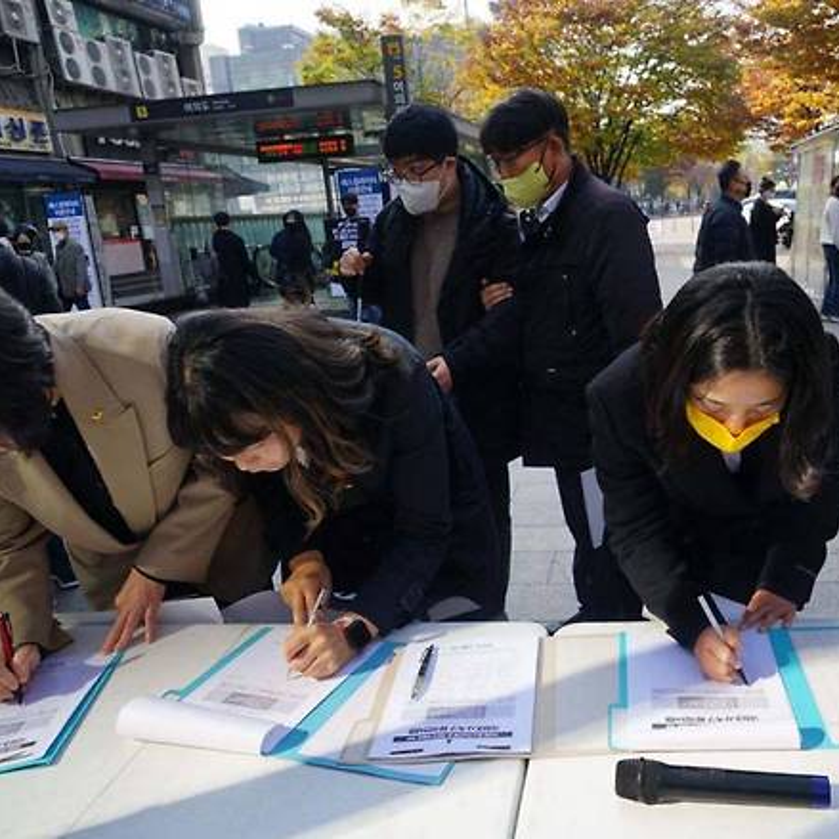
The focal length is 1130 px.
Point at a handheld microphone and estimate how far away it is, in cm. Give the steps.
Pixel: (717, 786)
Endpoints: (616, 778), (828, 792)
Size in the image = sqrt((828 - 616)^2 + (792 - 778)^2) = 212 px
Physical size ≈ 23.4 cm
Depth = focal length * physical size / size in the image = 1130 * 23.4 / 212 = 124.7 cm
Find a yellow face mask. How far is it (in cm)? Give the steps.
Pixel: (725, 434)
Endpoints: (687, 421), (780, 421)
Size in the image = 780 - 687 = 93 px
Physical size ≈ 12.9 cm
Depth = focal length * physical size / size in the image = 1130 * 12.9 / 93 = 156.7 cm
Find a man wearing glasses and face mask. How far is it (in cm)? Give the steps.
Pixel: (570, 314)
Endpoints: (543, 92), (601, 620)
Size in the image = sqrt((601 - 543)^2 + (620 - 92)^2) = 531 px
Physical size ≈ 110.9 cm
Depth = focal length * physical size / size in the image = 1130 * 110.9 / 531 = 236.0 cm
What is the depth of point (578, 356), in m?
2.363
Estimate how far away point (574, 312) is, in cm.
235.0
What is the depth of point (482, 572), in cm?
185.8
